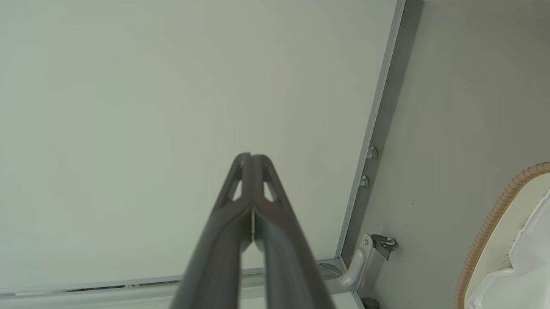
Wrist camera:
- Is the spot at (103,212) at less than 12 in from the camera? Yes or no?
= no
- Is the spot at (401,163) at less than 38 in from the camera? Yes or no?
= yes
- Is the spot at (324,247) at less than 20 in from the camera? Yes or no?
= no
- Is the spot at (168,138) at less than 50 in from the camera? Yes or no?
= yes
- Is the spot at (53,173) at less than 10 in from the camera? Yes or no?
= no
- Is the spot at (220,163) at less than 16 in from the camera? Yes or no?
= no
